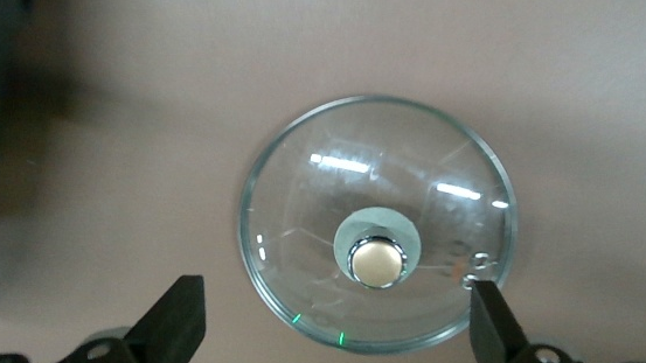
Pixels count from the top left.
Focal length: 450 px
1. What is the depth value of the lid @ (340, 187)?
Maybe 15.4 inches.
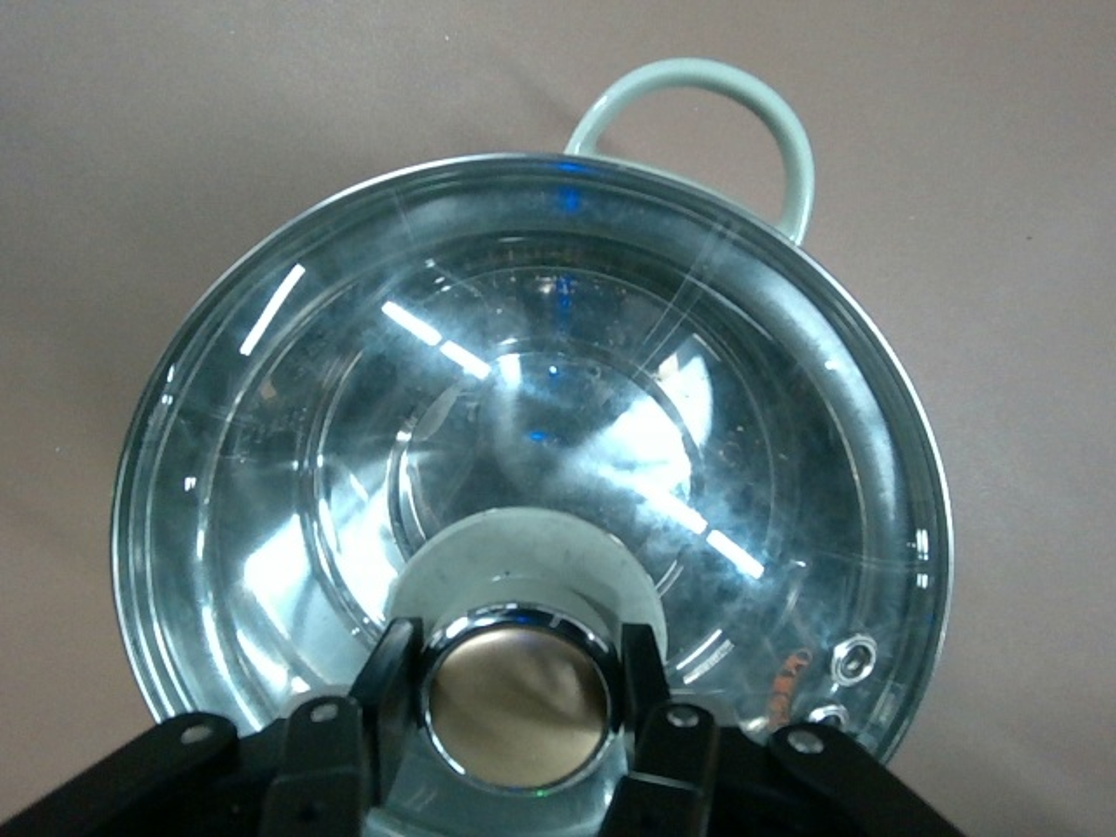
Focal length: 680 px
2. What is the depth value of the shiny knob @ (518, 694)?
Maybe 5.5 inches.
